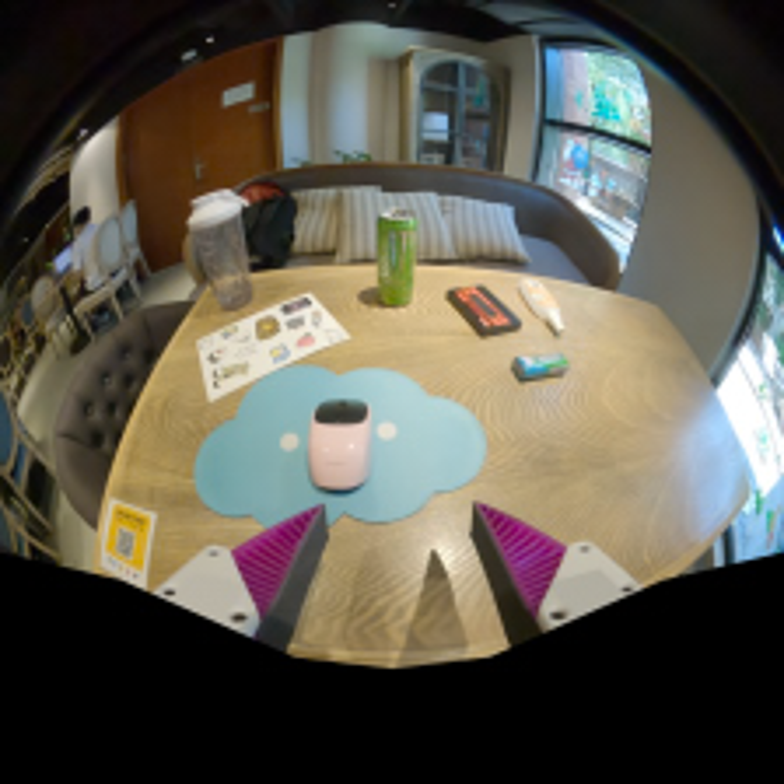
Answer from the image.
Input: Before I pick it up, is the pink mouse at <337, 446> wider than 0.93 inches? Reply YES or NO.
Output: YES
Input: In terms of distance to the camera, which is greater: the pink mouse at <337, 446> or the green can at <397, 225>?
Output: the green can
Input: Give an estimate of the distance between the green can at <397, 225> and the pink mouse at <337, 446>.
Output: 0.300 meters
